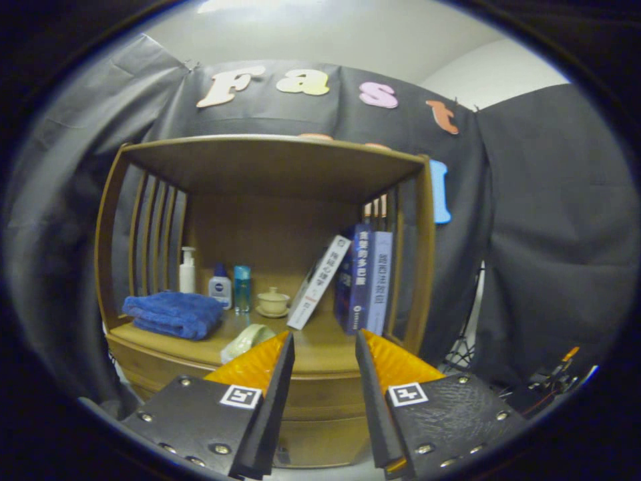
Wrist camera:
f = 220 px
1. Distance between the surface at (354, 338) and the surface at (187, 172) please
Roughly is fine.
Close to 54 cm.
2. How much distance separates the camera from the surface at (159, 157)? Roughly is fine.
The surface at (159, 157) sits about 30 cm away.
3. Looking at this photo, what's the depth of the surface at (491, 275)? Roughly is fine.
About 81 cm.
